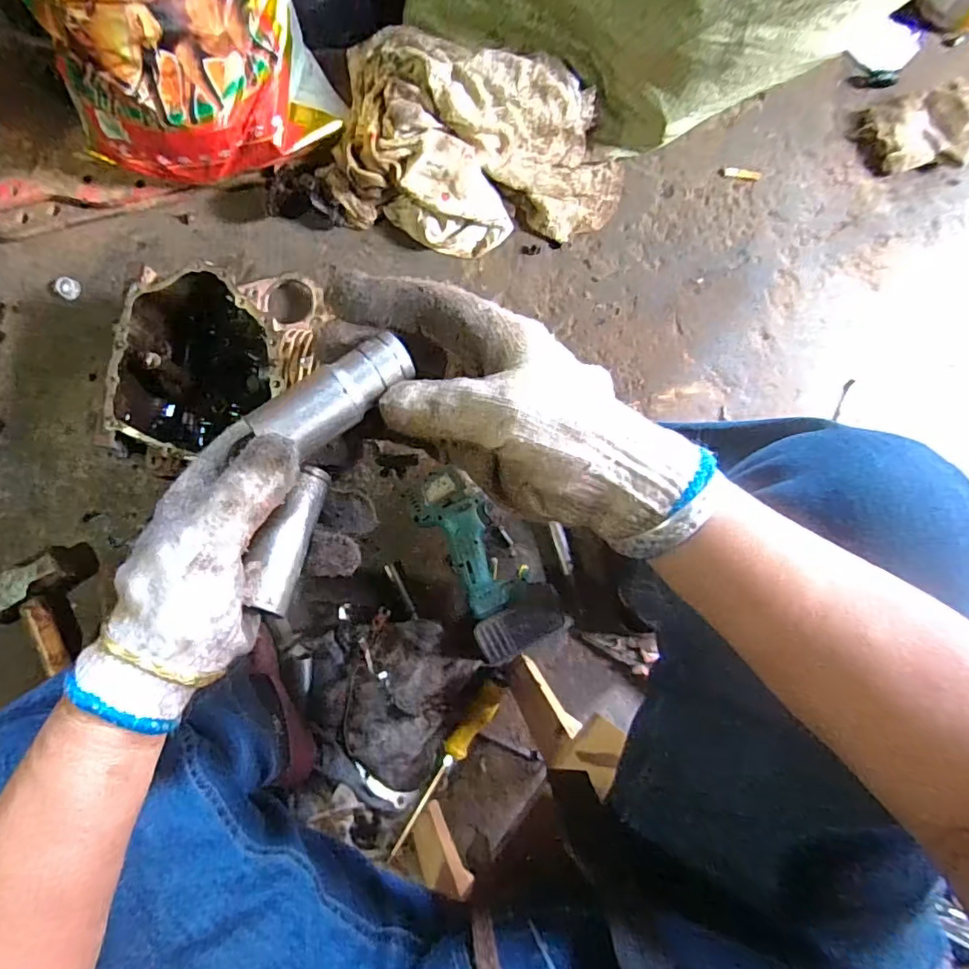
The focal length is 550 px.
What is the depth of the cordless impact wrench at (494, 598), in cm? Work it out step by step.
Opposite edges: (435, 474), (532, 648)
Actual size across the view ≈ 24.8 cm
Apparent size = sqrt((532 - 435)^2 + (648 - 474)^2) = 199 px
Depth = focal length * actual size / apparent size = 550 * 24.8 / 199 = 68.5 cm
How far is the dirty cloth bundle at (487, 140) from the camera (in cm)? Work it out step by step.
Opposite edges: (316, 176), (622, 176)
Actual size across the view ≈ 39.3 cm
Apparent size = 622 - 316 = 306 px
Depth = focal length * actual size / apparent size = 550 * 39.3 / 306 = 70.6 cm
